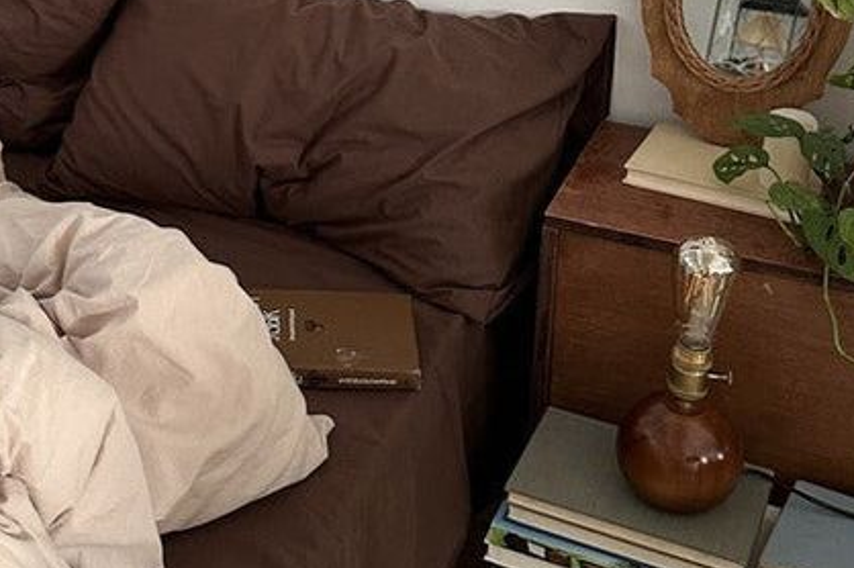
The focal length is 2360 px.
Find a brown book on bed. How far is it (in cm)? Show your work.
Location: (344, 336)
Edges: (254, 299), (419, 356)
Size in the image = sqrt((419 - 254)^2 + (356 - 299)^2) = 175 px
Real size: about 19.5 cm
Depth = focal length * real size / size in the image = 2360 * 19.5 / 175 = 263.0 cm
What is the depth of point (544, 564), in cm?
270.3
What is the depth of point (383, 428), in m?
2.54
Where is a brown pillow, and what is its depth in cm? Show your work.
Location: (336, 115)
Edges: (95, 70), (560, 156)
Size in the image = sqrt((560 - 95)^2 + (156 - 70)^2) = 473 px
Real size: about 56.3 cm
Depth = focal length * real size / size in the image = 2360 * 56.3 / 473 = 280.9 cm
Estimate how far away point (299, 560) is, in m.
2.38
